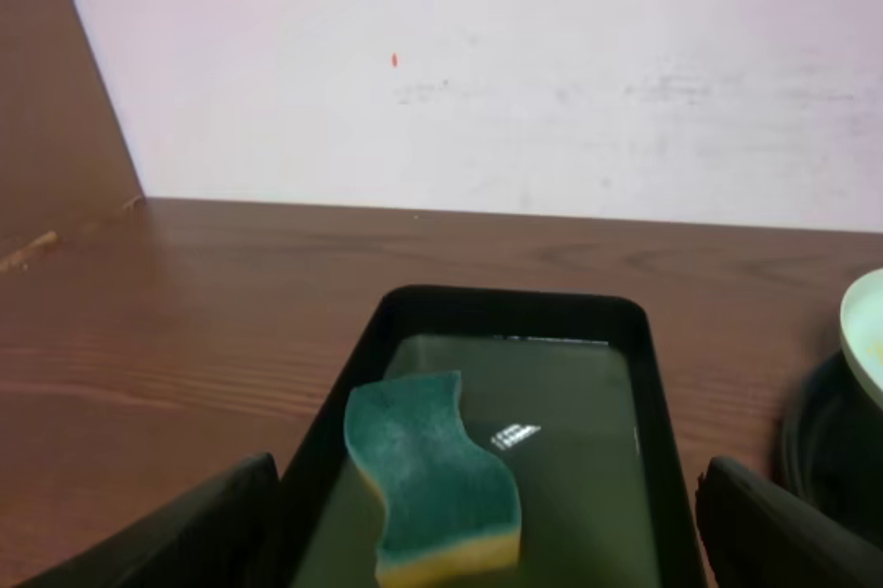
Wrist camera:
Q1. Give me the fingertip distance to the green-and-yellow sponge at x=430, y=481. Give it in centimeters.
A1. Around 17.3 centimeters.

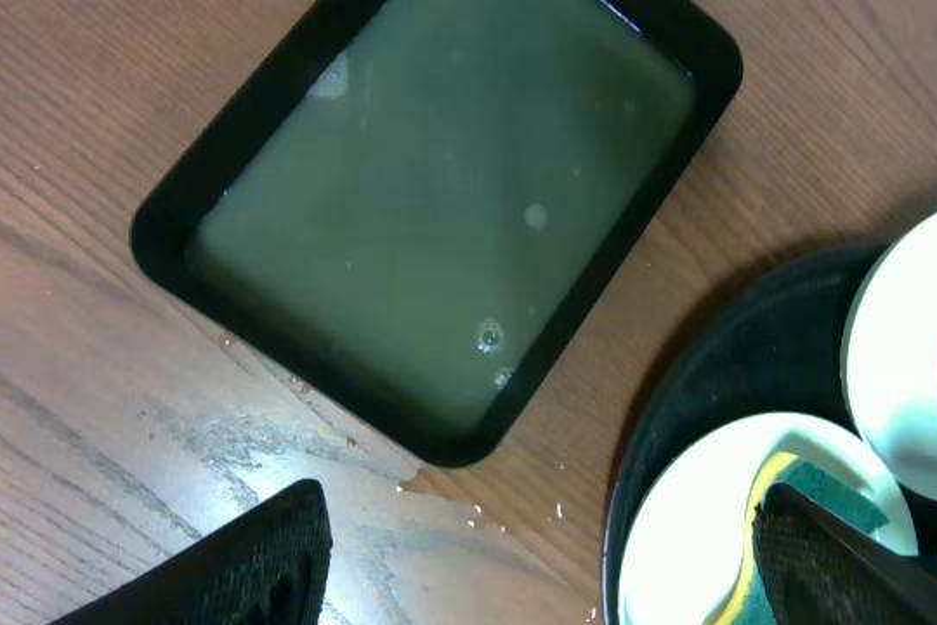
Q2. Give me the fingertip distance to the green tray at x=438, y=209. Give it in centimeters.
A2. Around 22.9 centimeters.

